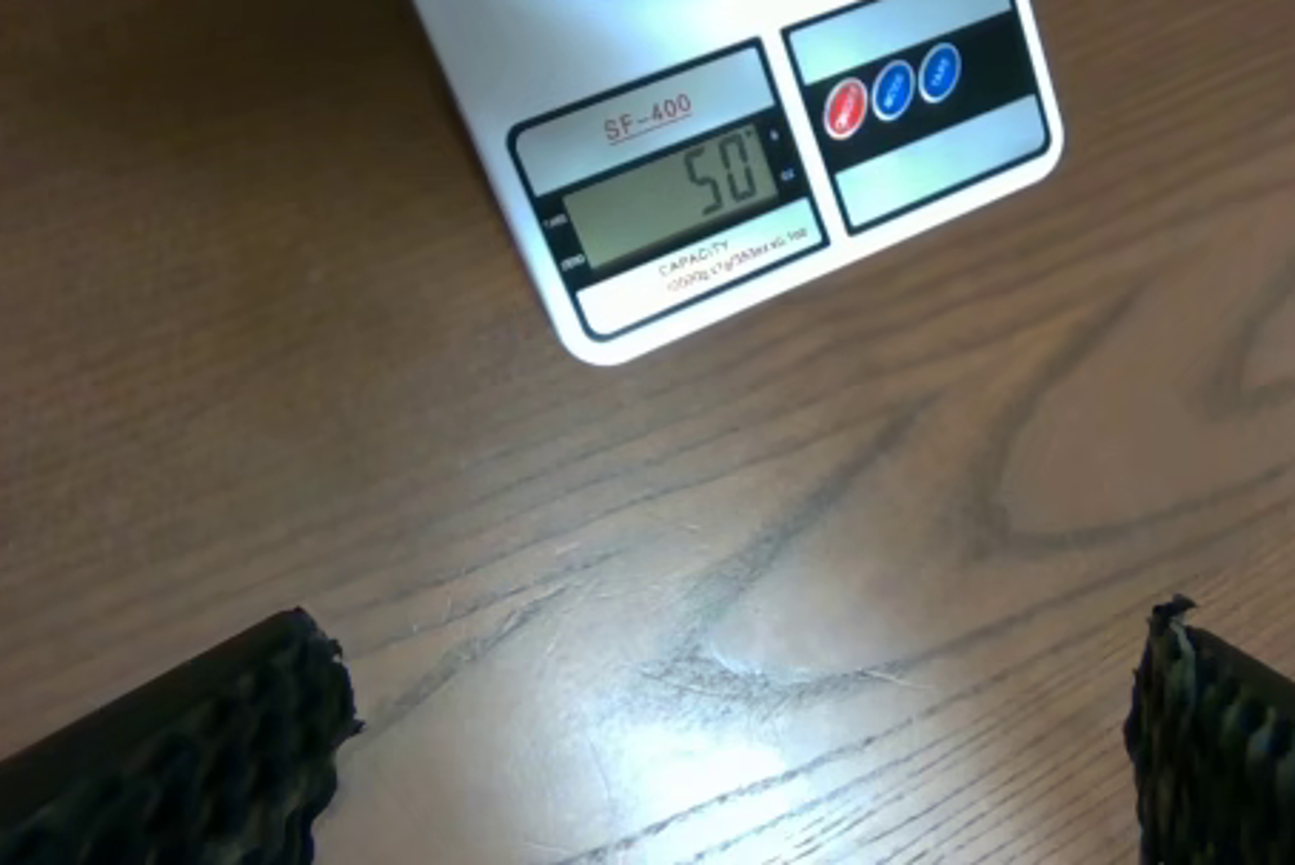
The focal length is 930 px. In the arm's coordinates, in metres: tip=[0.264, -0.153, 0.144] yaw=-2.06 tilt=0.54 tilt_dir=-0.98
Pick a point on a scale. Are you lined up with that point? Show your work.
Scale: at (754, 92)
Going straight down, the gripper lands at: (581, 487)
Error right in the image ~ 0.037 m
Error up in the image ~ 0.100 m
Image right, in the arm's axes = (cos(yaw), sin(yaw)) = (cos(-2.06), sin(-2.06)) = (-0.470, -0.883)
Image up, in the arm's axes = (-sin(yaw), cos(yaw)) = (0.883, -0.470)
Move = error right * image right + error up * image up = 0.037 * (-0.470, -0.883) + 0.100 * (0.883, -0.470) = (0.071, -0.080) m
Target = tip + move = (0.264, -0.153) + (0.071, -0.080) = (0.335, -0.233) m
Length of the move = sqrt(0.071**2 + (-0.080)**2) = 0.107 m
Lined up (within 0.02 m)? 0.107 >= 0.02, so no
